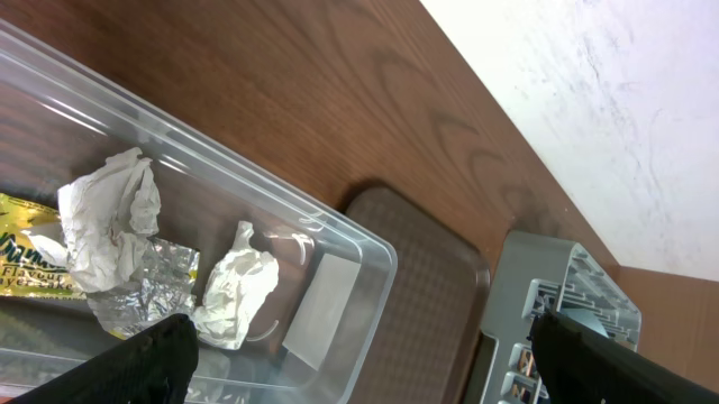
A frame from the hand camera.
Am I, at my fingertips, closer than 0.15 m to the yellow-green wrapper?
no
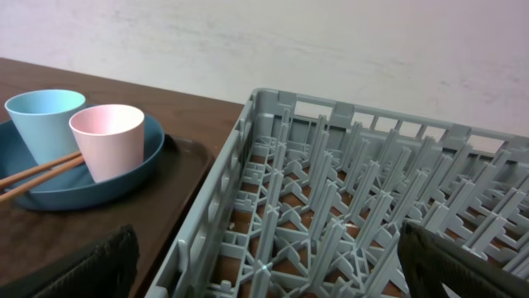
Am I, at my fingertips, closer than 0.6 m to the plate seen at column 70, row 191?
yes
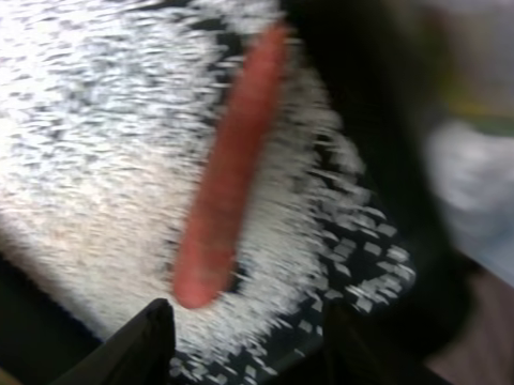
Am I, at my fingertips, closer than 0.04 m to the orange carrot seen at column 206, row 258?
no
